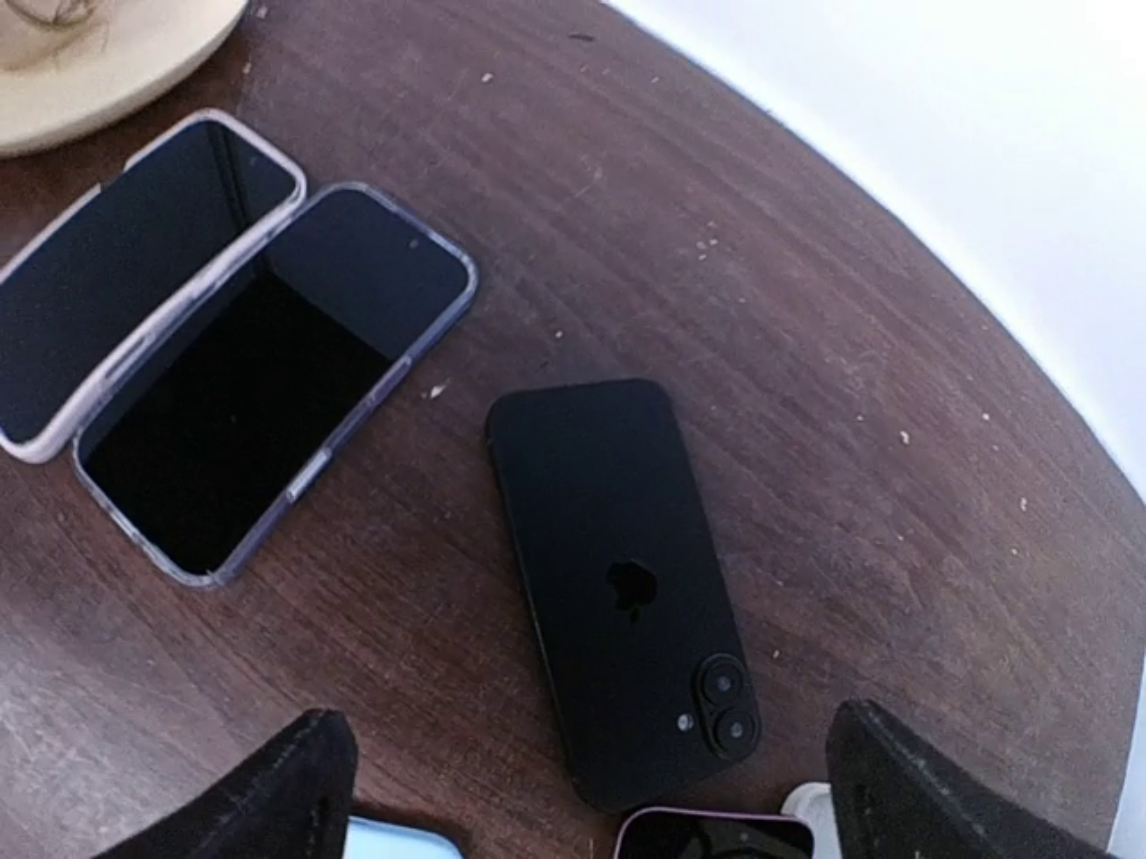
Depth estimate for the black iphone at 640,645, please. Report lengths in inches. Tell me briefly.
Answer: The distance between the lens and the black iphone at 640,645 is 7.6 in.
